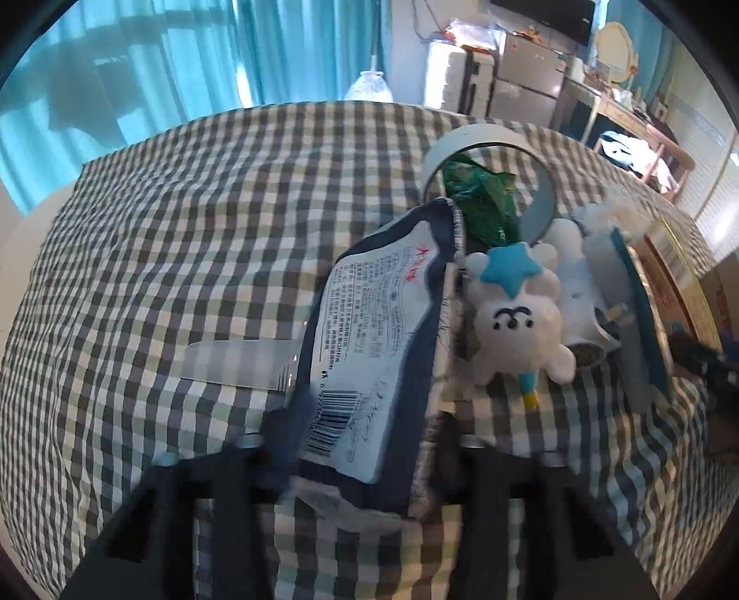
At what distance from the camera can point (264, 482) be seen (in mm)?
64

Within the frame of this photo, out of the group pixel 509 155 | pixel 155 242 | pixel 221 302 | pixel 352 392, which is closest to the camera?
pixel 352 392

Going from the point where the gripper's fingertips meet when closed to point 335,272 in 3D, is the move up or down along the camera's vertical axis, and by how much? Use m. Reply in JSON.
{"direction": "up", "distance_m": 0.057}

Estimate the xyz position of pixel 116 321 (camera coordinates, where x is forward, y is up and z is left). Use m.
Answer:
(0.145, -0.003, 0.169)

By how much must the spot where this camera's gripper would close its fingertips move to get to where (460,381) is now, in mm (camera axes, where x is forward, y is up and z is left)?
(0, 3, -50)

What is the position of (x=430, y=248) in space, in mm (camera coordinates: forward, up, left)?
(97, 24, -26)

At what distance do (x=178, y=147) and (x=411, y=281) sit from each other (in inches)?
11.62

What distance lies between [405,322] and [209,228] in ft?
0.54

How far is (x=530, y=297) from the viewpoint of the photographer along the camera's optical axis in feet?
0.35

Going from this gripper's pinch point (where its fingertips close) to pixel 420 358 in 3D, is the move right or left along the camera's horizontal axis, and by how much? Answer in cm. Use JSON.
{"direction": "right", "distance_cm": 1.7}

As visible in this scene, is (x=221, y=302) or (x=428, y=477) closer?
(x=428, y=477)

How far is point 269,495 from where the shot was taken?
0.204 ft

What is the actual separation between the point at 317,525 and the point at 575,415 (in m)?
0.14

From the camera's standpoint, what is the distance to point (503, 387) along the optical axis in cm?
12.6

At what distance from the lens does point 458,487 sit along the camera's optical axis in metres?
0.06

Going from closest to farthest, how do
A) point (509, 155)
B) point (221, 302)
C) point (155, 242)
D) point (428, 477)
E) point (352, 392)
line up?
point (428, 477) → point (352, 392) → point (221, 302) → point (155, 242) → point (509, 155)

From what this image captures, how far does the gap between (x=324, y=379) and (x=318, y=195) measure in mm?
133

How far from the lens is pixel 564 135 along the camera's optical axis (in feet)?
0.65

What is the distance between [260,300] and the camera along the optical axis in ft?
0.50

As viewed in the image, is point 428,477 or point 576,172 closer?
point 428,477

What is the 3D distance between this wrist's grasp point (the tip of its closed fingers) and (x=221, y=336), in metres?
0.08

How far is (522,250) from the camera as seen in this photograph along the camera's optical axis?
0.369 feet

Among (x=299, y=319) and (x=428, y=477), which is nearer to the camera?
(x=428, y=477)

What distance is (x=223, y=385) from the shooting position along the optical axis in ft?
0.43

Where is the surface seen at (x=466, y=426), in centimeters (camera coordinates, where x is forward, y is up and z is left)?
(11.9, -5.1, -5.0)

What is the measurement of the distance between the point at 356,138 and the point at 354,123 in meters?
0.02

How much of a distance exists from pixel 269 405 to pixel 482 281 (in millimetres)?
116
